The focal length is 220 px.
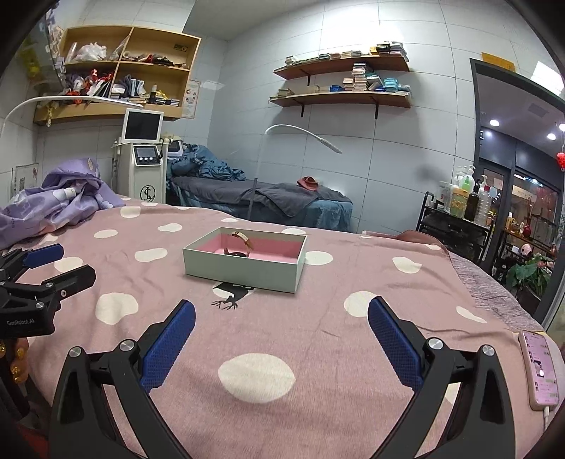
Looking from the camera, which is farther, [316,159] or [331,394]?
[316,159]

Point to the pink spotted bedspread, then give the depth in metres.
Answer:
(318, 317), 0.261 metres

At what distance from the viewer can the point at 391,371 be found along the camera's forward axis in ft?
0.523

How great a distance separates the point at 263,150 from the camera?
205.6 cm

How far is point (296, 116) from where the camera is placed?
67.94 inches

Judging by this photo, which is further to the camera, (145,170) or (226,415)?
(145,170)

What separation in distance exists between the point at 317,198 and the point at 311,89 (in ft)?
3.456

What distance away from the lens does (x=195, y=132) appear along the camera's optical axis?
2.585 m

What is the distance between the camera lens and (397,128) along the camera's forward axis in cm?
118.6

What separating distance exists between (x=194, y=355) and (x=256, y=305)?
11.9 cm

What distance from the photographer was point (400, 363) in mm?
68

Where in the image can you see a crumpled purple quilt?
(53, 204)

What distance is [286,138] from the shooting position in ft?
6.019

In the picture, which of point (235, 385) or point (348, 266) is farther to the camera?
point (348, 266)

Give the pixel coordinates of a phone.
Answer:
(539, 369)

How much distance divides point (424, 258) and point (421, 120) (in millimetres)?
1188

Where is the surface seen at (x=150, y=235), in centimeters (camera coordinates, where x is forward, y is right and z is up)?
(47.2, -32.9, 0.6)

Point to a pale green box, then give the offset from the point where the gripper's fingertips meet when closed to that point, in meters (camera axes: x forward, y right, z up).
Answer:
(244,270), offset (0.198, -0.060, -0.013)

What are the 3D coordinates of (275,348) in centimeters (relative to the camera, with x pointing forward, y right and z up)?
(20.4, -0.7, -11.4)

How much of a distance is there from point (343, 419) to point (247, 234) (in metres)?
0.401

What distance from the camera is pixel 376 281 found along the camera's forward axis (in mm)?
350

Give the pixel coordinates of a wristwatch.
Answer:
[241, 244]
